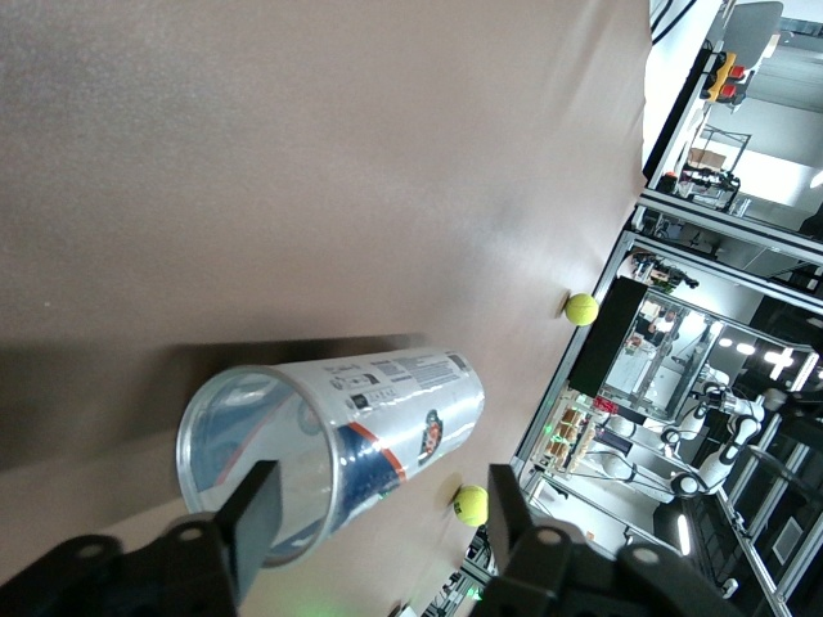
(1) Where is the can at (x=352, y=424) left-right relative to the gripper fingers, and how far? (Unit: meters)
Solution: left 0.014 meters
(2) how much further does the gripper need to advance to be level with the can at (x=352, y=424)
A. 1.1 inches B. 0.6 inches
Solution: A
